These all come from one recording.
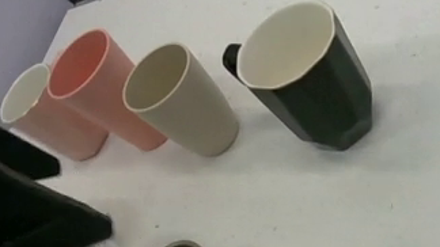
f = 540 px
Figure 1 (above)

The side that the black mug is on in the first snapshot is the right.
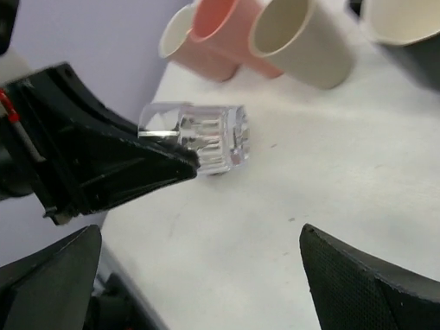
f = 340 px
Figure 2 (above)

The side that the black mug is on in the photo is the right.
